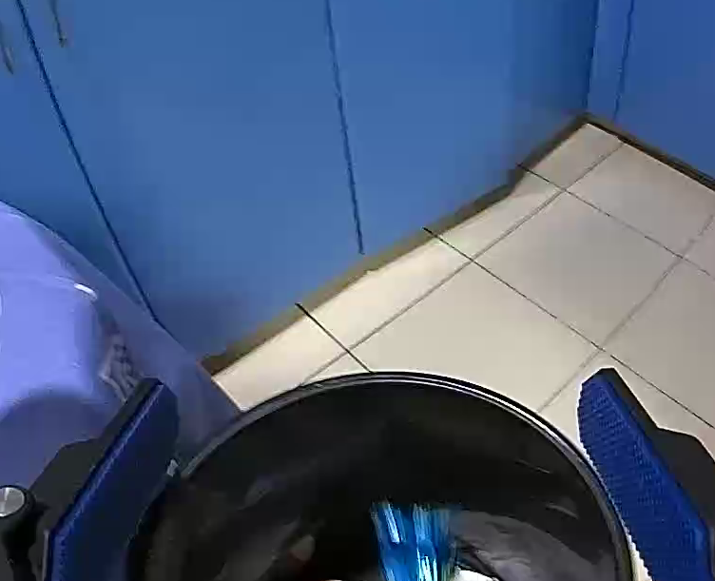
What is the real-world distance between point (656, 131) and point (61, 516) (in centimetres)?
137.2

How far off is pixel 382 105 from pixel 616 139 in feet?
2.42

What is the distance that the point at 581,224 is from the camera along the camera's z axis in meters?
1.11

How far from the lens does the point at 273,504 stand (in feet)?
1.13

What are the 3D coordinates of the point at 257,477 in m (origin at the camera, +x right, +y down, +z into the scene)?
(-0.056, 0.106, 0.313)

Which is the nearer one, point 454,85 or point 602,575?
point 602,575

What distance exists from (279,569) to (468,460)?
6.77 inches

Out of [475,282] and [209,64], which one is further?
[475,282]

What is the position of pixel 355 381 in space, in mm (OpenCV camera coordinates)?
(-1, 46, 289)

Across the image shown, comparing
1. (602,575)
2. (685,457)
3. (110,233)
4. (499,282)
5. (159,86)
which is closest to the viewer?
(685,457)

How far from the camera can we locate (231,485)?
29.8cm

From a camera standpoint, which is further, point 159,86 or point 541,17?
point 541,17

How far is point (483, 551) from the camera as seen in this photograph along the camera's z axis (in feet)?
1.36

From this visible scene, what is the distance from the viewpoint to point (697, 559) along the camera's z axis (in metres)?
0.07

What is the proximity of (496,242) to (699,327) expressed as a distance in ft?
1.38

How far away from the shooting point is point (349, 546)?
419 mm

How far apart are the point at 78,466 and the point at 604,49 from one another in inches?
53.22

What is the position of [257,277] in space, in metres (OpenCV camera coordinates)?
(-0.155, -0.019, 0.899)

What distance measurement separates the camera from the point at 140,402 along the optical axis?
0.343 feet

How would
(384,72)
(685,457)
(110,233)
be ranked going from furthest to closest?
(384,72), (110,233), (685,457)

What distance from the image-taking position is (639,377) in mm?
856

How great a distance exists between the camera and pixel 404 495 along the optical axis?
380 mm

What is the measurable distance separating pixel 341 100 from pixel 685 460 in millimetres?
785
